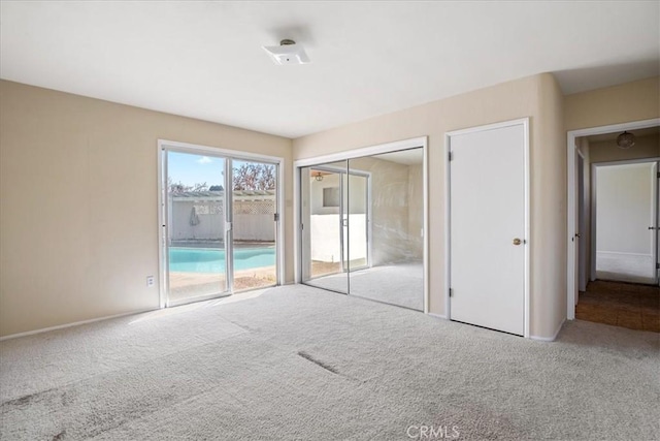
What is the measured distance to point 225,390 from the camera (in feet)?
7.15

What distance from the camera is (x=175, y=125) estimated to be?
4215mm

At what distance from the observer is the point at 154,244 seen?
4.02 meters

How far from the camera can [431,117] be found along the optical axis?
12.3ft

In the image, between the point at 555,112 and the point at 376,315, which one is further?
the point at 376,315

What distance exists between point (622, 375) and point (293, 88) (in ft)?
12.3

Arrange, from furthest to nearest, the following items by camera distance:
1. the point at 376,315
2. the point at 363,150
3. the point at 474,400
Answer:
the point at 363,150
the point at 376,315
the point at 474,400

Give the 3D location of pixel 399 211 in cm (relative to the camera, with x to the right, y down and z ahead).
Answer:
(99, -13, 444)

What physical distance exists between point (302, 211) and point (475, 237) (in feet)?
9.95

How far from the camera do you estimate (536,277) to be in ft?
9.97

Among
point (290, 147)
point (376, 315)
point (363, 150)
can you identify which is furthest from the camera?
point (290, 147)

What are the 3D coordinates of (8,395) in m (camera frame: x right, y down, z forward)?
(-2.18, 1.18, 2.13)

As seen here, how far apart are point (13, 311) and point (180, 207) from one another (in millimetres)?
1948

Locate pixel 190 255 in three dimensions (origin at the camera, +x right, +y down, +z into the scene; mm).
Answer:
(-1966, 493, 4410)

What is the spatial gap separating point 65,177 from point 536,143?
488 centimetres

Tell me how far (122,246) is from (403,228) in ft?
11.7

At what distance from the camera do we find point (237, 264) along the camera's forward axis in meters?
4.89

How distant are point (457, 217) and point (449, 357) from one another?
1.56m

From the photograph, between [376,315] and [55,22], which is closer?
[55,22]

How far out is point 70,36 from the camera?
2336mm

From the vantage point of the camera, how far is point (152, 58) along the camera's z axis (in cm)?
267

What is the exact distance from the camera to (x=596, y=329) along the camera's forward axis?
10.7 feet

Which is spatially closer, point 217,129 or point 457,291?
point 457,291
